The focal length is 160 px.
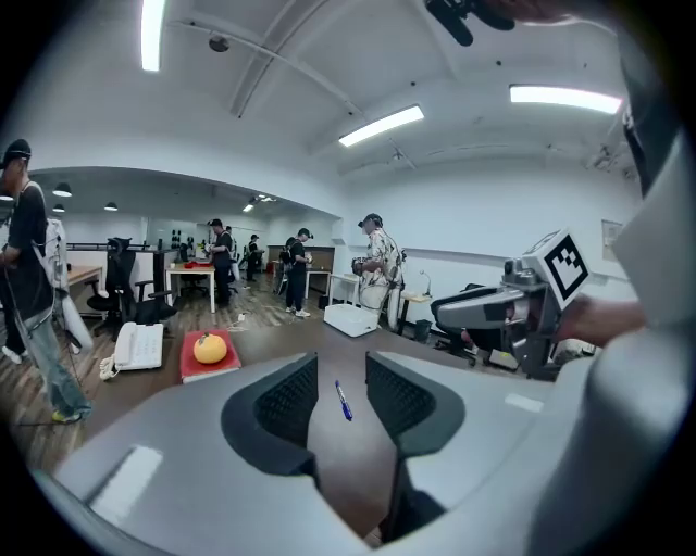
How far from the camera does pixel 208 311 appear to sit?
2335 millimetres

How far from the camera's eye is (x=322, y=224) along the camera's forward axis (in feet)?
14.309

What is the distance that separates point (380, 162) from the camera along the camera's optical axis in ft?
9.432

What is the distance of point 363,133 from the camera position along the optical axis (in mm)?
1800

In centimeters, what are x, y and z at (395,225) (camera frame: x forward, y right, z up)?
(315.2, 102.7, 100.8)

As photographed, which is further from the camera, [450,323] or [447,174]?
[447,174]

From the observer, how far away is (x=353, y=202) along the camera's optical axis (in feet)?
12.294

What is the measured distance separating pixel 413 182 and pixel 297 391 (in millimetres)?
3631

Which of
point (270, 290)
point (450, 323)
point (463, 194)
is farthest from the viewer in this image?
point (270, 290)

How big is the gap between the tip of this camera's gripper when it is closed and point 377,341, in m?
0.739

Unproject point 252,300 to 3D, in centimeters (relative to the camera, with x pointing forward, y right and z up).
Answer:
(337.1, -204.1, -56.4)

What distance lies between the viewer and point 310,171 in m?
3.047

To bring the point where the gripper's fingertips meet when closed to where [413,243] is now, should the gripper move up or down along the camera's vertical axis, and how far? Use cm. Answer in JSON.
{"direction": "up", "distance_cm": 64.9}

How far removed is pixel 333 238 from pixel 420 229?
2.113 m

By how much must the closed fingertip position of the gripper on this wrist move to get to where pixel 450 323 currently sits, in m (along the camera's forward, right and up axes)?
(0.053, 0.112, -0.001)

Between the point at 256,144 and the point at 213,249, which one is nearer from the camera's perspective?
the point at 256,144

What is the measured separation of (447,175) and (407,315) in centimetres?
272.9

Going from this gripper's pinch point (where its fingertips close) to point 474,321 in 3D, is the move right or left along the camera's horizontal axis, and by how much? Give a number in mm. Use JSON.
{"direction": "right", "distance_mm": 131}

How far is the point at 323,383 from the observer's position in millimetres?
450

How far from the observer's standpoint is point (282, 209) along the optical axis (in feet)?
17.599

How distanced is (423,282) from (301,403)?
10.393ft

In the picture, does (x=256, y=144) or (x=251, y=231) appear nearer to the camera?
(x=256, y=144)

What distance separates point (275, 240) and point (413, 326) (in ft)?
16.503

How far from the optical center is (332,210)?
11.830 feet

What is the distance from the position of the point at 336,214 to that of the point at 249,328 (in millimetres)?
2970

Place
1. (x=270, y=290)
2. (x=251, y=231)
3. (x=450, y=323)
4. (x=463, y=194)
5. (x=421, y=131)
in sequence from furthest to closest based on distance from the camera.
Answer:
(x=251, y=231) → (x=270, y=290) → (x=463, y=194) → (x=421, y=131) → (x=450, y=323)

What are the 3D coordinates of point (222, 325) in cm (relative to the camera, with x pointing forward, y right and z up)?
(202.8, -178.4, -73.7)
